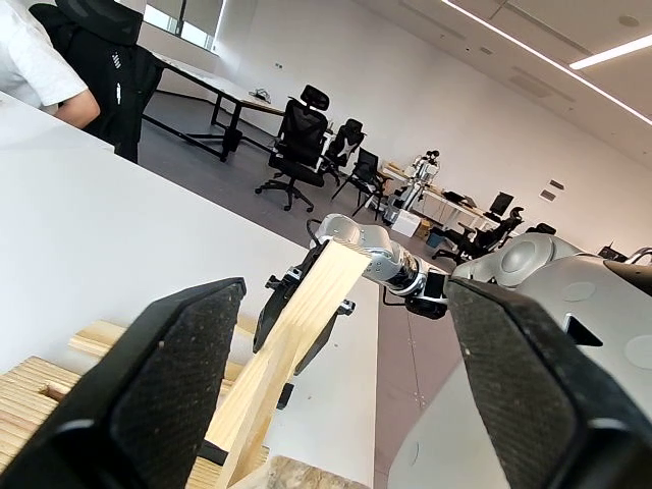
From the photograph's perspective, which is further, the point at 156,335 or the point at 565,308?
the point at 565,308

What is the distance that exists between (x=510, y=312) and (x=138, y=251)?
553 millimetres

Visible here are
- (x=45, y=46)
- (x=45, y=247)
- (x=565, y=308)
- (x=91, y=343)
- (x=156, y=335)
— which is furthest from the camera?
(x=45, y=46)

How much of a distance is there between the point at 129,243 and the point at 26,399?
296mm

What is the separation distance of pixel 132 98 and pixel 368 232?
50.11 inches

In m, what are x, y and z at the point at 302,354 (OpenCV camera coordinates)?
(-0.028, 0.072, 0.251)

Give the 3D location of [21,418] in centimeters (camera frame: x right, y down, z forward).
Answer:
(-24.6, 11.9, 23.6)

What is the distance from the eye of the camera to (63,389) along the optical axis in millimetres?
274

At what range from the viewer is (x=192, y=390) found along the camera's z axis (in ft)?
0.228

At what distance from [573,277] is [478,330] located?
197mm

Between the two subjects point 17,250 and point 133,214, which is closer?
point 17,250

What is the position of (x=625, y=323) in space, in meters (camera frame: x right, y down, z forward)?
(0.166, 0.033, 0.177)

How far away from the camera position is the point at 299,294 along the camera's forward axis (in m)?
0.247

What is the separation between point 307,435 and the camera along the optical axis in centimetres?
36.3

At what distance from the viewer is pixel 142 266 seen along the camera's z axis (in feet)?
1.539

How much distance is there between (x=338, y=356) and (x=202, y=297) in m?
0.454

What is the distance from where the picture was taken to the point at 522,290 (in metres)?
0.258

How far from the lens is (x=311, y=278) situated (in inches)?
9.61

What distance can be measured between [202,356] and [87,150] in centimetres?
86.2

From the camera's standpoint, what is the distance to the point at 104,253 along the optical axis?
1.499 feet

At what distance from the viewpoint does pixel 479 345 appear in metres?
0.079

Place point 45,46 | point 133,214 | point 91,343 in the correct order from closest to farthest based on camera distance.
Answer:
point 91,343
point 133,214
point 45,46
